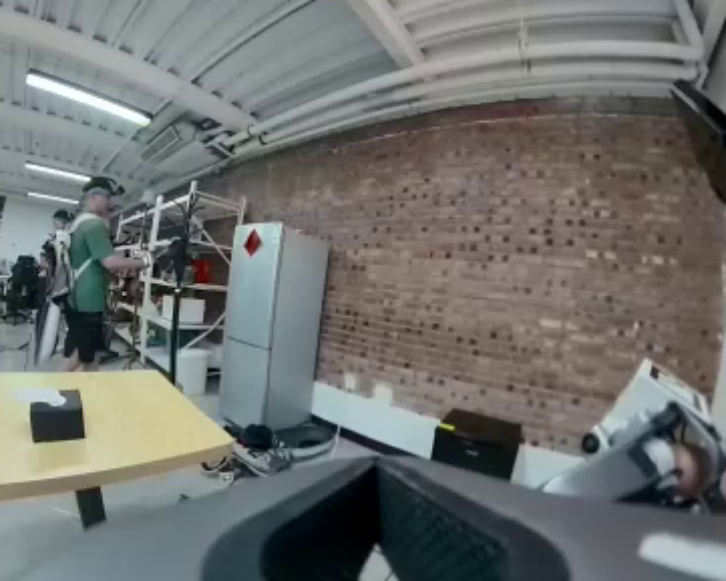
[request] 3 m — is the point at (x=531, y=157) closer than that to the camera?
[reply] Yep
[request] 2 m — is the point at (x=113, y=497) closer than that to the camera?
[reply] Yep
[request] 3.3 m — is the point at (x=232, y=296) closer than that to the camera?
[reply] Yep
[request] 0.92 m — is the point at (x=463, y=459) closer than that to the camera?
[reply] Nope
[request] 0.1 m — is the point at (x=501, y=527) closer than that to the camera?
[reply] Yep
[request] 6.9 m — is the point at (x=125, y=123) closer than that to the camera?
[reply] Yep
[request] how far away is the point at (x=338, y=79) from the camera in this shot
In meters, please. A rough figure will do.
[reply] 2.4 m
